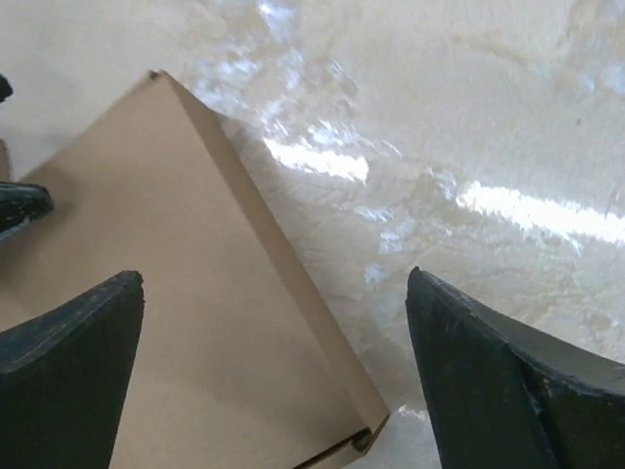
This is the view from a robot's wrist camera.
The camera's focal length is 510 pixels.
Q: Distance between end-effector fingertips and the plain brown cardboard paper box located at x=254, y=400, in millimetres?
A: 63
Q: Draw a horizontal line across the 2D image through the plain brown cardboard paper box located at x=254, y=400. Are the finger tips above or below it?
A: above
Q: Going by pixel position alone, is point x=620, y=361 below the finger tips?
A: yes
